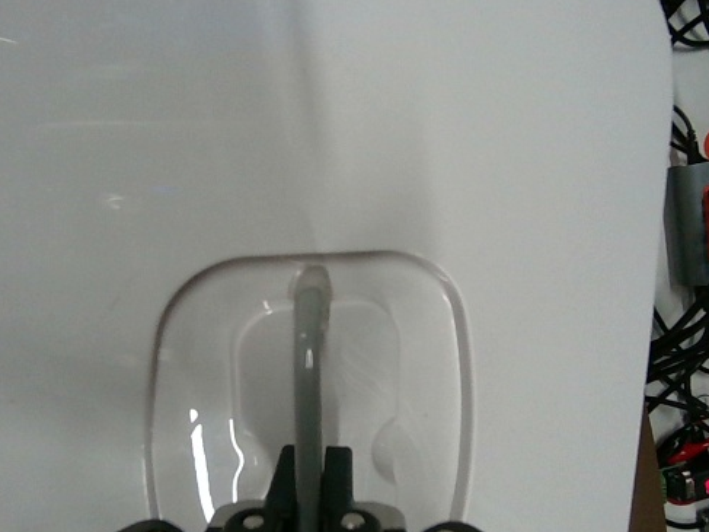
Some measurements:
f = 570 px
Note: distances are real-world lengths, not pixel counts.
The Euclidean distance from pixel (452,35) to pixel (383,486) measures 13.4 cm.
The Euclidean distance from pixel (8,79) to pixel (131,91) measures 2.9 cm.
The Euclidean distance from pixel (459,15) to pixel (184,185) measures 8.8 cm.
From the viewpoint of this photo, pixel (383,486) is 17.4 cm away.
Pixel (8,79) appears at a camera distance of 14.1 cm.
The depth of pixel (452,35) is 15.6 cm.
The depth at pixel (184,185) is 15.3 cm.
